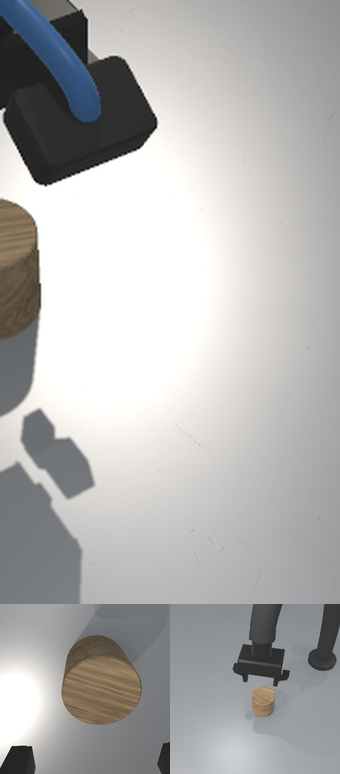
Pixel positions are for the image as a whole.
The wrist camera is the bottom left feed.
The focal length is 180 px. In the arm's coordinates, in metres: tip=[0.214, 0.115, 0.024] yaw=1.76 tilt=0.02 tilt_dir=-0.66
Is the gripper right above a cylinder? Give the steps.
Cylinder: pixel (99, 682)
Where the gripper would land: (90, 696)
Error right in the image: about 0.006 m
Error up in the image: about 0.012 m
Image right, in the arm's axes = (cos(yaw), sin(yaw)) = (cos(1.76), sin(1.76)) = (-0.188, 0.982)
Image up, in the arm's axes = (-sin(yaw), cos(yaw)) = (-0.982, -0.188)
Move = error right * image right + error up * image up = 0.006 * (-0.188, 0.982) + 0.012 * (-0.982, -0.188) = (-0.013, 0.004) m
Goal = tip + move = (0.214, 0.115) + (-0.013, 0.004) = (0.201, 0.119) m
Distance to move = sqrt((-0.013)^2 + 0.004^2) = 0.014 m
Lined up (within 0.02 m)? 0.014 < 0.02, so yes
